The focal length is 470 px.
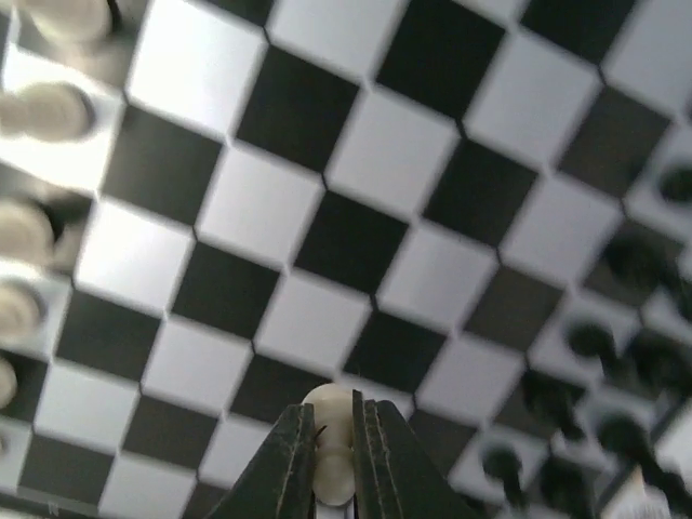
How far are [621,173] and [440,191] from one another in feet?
0.198

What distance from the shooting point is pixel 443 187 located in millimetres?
150

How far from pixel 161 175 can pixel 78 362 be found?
7.5cm

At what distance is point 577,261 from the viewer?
0.163m

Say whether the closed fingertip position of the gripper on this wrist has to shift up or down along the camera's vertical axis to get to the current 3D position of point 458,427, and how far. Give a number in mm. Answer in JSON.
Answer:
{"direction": "down", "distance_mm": 31}

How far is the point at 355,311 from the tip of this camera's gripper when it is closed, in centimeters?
6.9

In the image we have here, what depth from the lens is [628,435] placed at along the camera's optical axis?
0.189 metres

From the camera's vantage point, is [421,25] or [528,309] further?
[528,309]

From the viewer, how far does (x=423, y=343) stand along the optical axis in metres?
0.168

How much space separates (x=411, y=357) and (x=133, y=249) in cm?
10.3

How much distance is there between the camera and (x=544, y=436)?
7.37 inches

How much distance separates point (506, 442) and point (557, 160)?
4.38 inches

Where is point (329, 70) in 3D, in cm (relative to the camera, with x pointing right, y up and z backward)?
(-0.5, 5.5, -13.5)

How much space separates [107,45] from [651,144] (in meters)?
0.169

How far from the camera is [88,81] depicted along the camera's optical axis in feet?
0.427

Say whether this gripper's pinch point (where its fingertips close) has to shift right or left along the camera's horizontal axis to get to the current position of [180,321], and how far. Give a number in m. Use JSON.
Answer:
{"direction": "left", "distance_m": 0.056}

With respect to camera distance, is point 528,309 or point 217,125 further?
point 528,309

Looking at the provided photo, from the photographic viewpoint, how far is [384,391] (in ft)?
0.569

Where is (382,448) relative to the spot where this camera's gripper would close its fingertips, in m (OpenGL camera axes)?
(0.006, 0.005, 0.023)

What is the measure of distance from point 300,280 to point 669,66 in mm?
133

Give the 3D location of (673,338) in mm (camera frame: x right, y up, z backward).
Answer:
(124, -30, -177)

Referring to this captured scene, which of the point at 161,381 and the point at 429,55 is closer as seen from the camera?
the point at 429,55

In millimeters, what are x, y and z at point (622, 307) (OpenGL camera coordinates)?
(101, -18, -171)

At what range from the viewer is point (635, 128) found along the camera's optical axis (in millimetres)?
149

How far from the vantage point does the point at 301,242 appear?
5.96 inches
